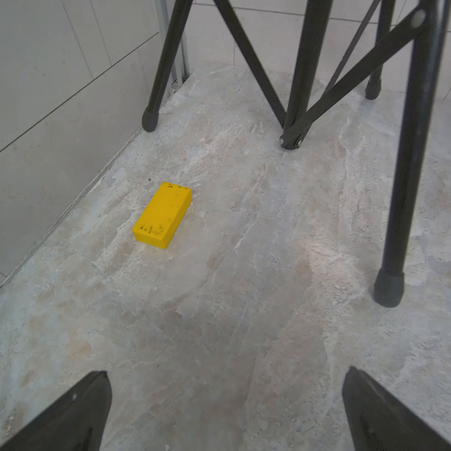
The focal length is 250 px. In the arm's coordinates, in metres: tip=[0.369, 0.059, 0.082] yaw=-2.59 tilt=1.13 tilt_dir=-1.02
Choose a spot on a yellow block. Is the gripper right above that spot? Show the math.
Yellow block: pixel (154, 229)
Going straight down, the gripper lands at: (228, 405)
Offset right in the image ≈ -0.062 m
Offset up in the image ≈ 0.119 m
Image right, in the arm's axes = (cos(yaw), sin(yaw)) = (cos(-2.59), sin(-2.59)) = (-0.852, -0.524)
Image up, in the arm's axes = (-sin(yaw), cos(yaw)) = (0.524, -0.852)
Move = offset right × image right + offset up × image up = -0.062 × (-0.852, -0.524) + 0.119 × (0.524, -0.852) = (0.115, -0.069) m
Target = tip + move = (0.369, 0.059) + (0.115, -0.069) = (0.484, -0.010) m
Length of the move = √(0.115² + (-0.069)²) = 0.134 m
Lined up (within 0.02 m)? 0.134 ≥ 0.02, so no
